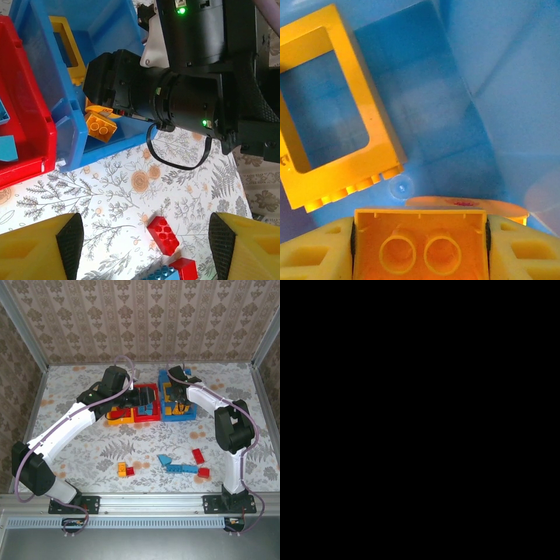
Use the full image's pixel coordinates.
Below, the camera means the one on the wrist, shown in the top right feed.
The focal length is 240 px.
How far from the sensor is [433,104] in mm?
154

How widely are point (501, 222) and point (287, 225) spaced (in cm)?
11.1

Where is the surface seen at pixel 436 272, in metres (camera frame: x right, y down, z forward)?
(0.005, 0.042, 0.075)

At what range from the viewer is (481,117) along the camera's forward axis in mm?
149

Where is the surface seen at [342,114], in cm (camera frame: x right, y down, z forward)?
(-5.1, -1.7, 15.6)

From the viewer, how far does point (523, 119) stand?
95 millimetres

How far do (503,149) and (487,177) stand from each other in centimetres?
2.5

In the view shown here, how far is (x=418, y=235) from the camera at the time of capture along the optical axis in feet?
0.268

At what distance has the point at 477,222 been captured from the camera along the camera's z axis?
0.268 feet

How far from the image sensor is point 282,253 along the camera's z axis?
6.5 cm

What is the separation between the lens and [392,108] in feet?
0.510

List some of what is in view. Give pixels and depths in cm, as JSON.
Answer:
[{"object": "orange-yellow brick", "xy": [420, 252], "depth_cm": 8.0}, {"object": "blue bin", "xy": [536, 84], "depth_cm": 7.6}]

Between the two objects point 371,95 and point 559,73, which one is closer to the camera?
point 559,73

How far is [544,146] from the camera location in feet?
0.282

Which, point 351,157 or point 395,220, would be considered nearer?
point 395,220

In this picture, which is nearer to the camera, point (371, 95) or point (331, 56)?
point (371, 95)

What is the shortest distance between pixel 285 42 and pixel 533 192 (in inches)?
5.98
